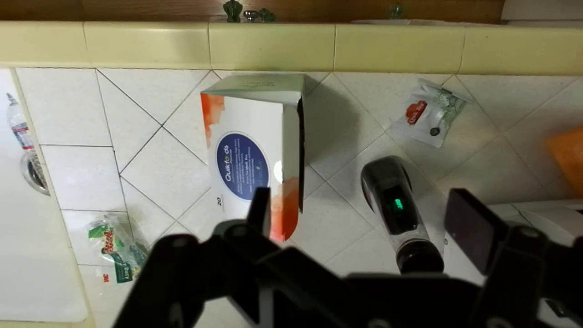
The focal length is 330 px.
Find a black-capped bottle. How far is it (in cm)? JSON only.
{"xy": [400, 213], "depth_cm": 37.0}
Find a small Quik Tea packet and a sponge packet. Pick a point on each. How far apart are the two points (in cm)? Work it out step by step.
Small Quik Tea packet: at (431, 114), depth ≈ 42.7 cm
Sponge packet: at (116, 250), depth ≈ 51.2 cm
Difference across the image ≈ 48.8 cm
Depth difference = 51.2 − 42.7 = 8.5 cm
Straight-line distance = √(difference across the image² + depth difference²) = √(48.8² + 8.5²) = 49.5 cm
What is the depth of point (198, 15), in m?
1.240
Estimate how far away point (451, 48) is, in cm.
40.3
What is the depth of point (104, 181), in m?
0.503
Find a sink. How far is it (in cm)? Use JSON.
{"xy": [37, 255], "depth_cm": 56.8}
